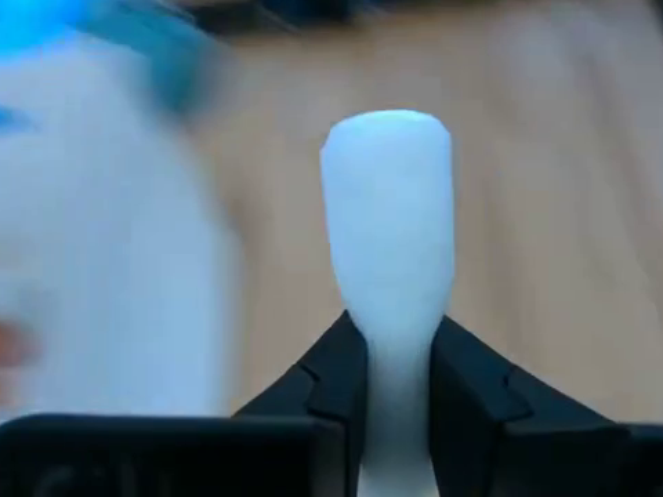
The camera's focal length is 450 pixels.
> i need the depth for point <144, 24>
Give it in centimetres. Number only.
51.7
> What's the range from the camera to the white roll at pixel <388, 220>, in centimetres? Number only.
8.5
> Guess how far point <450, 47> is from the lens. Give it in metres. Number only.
0.485
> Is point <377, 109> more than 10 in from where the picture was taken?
yes
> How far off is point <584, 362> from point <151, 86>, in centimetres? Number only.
50.2
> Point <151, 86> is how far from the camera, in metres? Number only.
0.498
